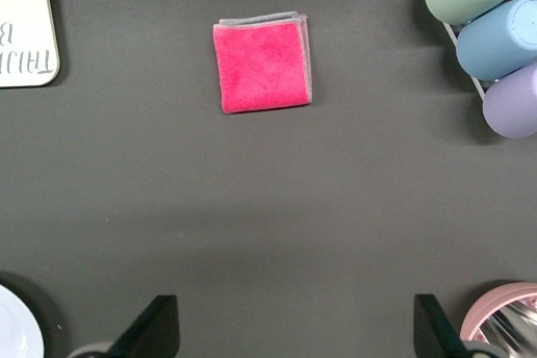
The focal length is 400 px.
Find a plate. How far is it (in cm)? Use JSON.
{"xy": [5, 327], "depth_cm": 62.3}
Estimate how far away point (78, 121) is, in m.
0.571
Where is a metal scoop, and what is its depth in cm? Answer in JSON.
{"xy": [526, 333], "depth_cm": 56.7}
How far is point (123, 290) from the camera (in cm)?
61.7
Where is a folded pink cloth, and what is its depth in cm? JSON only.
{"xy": [262, 65], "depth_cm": 53.4}
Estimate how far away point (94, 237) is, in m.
0.602
